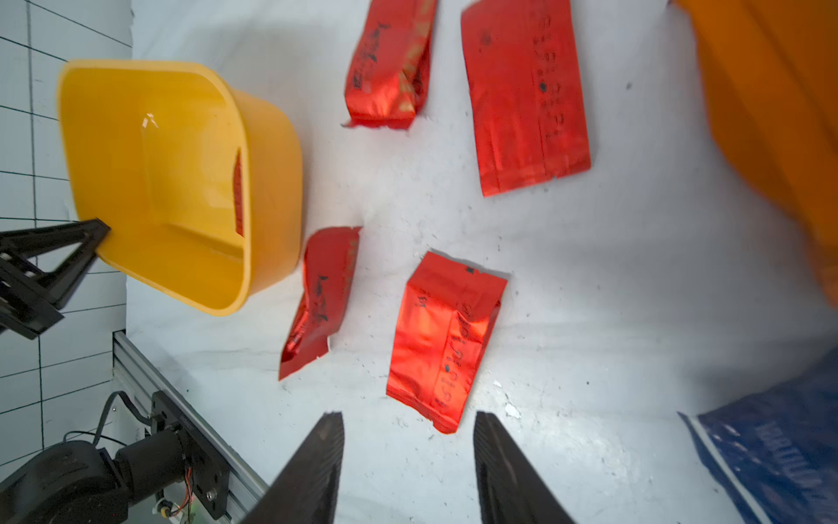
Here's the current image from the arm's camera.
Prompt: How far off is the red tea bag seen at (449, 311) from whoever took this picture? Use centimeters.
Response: The depth of the red tea bag seen at (449, 311) is 17.0 centimeters.

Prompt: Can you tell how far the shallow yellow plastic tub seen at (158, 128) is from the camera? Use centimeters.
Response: The shallow yellow plastic tub seen at (158, 128) appears at a camera distance of 30.7 centimeters.

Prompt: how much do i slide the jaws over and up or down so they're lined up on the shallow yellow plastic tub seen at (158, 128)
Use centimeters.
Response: To line the gripper up with the shallow yellow plastic tub seen at (158, 128), it should move 26.6 centimeters left and 6.8 centimeters up.

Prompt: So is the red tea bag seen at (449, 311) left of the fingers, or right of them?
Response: With respect to the fingers, the red tea bag seen at (449, 311) is located on the right.

